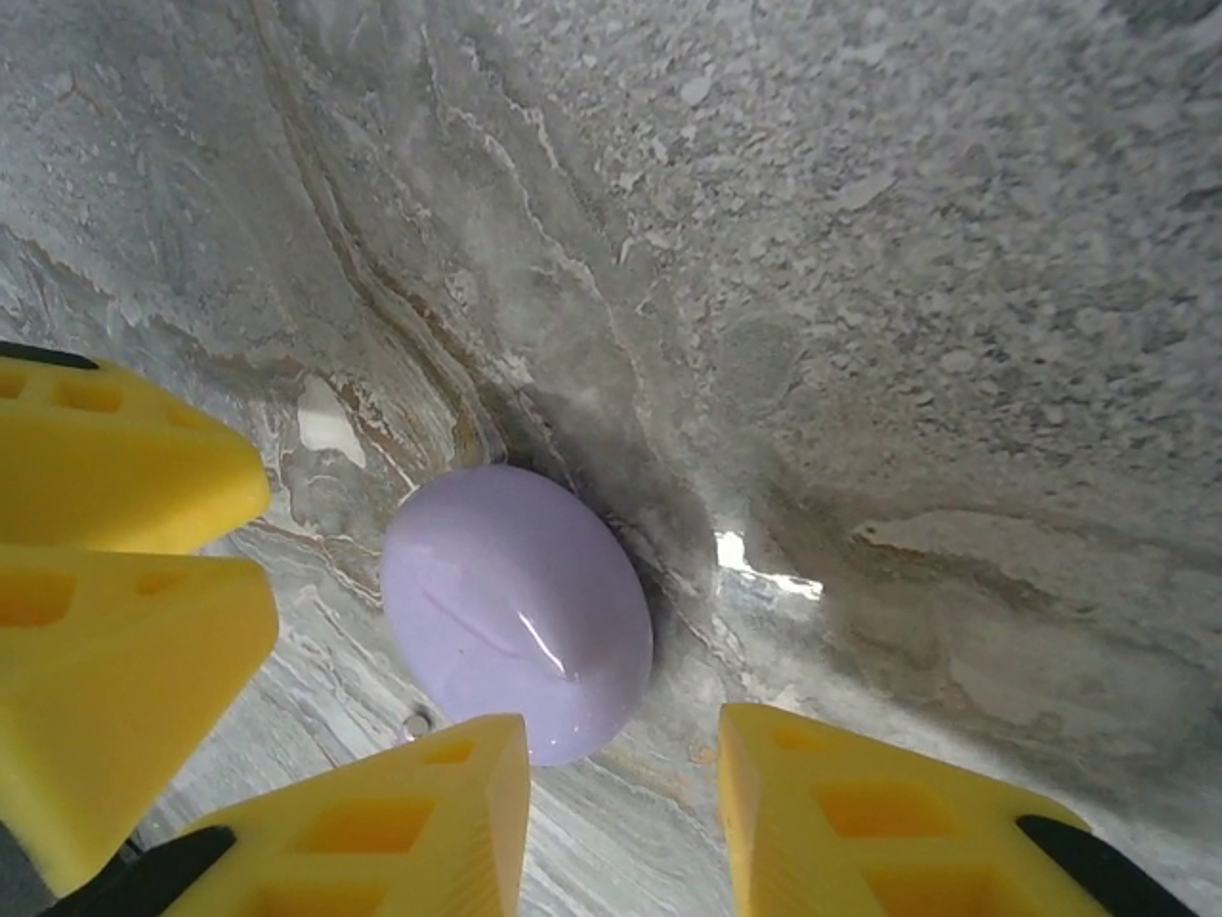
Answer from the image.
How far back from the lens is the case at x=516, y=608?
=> Depth: 4.1 inches.
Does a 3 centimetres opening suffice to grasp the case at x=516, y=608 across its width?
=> no
